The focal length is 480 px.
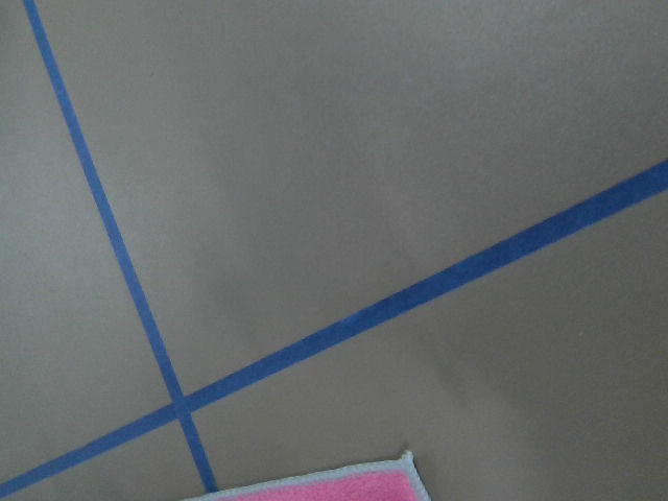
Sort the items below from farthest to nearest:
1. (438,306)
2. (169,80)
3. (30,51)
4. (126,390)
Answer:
(30,51), (126,390), (169,80), (438,306)

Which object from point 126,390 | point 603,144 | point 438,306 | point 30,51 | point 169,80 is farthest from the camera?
point 30,51

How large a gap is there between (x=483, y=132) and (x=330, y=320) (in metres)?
0.116

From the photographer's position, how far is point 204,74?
27.4cm

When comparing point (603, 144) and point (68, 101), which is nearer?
point (603, 144)

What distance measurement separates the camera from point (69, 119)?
0.322 m

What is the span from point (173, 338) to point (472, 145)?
20.0cm

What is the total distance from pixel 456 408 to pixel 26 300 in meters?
0.307

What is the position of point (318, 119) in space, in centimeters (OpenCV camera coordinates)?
(-0.8, -6.6, 24.4)

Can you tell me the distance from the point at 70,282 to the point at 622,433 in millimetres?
327

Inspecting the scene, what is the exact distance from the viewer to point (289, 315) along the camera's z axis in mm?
254

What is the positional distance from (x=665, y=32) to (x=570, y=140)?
0.050 meters

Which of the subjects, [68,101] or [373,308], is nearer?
[373,308]

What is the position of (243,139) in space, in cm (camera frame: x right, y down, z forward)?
(-5.0, -6.0, 26.4)

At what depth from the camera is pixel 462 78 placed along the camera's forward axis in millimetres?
214

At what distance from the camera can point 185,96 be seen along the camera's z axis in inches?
11.02

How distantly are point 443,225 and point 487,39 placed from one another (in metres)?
0.083

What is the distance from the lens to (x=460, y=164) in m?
0.215

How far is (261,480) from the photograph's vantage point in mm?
263

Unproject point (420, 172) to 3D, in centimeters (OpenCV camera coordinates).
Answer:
(4.0, -3.5, 22.3)

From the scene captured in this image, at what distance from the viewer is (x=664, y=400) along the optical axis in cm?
18.5

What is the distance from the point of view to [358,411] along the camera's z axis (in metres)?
0.239

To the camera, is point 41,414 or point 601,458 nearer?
point 601,458
